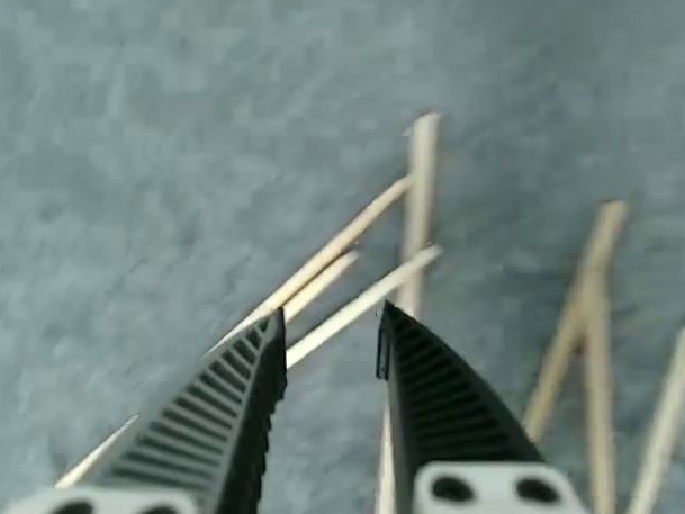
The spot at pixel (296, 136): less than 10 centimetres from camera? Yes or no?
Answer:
no
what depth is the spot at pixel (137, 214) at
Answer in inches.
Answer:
7.5 inches
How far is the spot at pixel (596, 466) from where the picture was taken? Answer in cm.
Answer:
20.5 centimetres
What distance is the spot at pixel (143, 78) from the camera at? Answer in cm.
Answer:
18.3 centimetres
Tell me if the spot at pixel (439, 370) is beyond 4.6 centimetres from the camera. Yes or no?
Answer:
yes
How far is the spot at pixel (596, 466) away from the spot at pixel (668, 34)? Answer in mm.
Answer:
162 millimetres
